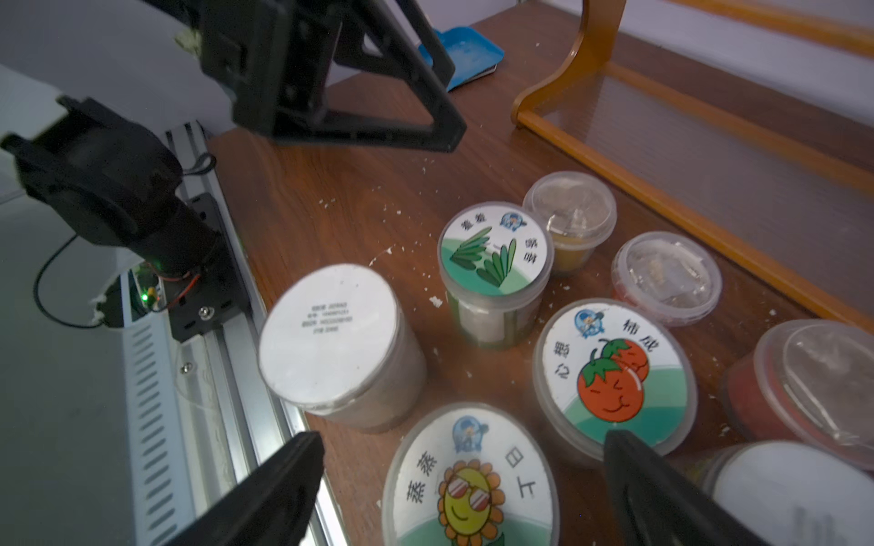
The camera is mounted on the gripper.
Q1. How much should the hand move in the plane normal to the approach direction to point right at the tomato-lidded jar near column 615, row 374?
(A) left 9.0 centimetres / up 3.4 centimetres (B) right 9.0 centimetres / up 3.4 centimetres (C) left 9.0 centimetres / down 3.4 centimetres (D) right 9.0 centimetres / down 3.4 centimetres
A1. D

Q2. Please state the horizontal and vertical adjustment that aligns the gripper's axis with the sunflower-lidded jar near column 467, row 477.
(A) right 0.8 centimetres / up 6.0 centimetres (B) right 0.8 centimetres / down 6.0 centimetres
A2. B

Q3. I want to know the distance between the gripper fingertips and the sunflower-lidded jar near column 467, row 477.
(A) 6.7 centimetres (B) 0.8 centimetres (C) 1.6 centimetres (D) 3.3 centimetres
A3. A

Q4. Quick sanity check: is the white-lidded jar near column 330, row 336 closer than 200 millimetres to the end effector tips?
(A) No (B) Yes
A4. B

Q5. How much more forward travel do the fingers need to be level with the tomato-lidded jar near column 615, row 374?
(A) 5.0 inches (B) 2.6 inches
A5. B

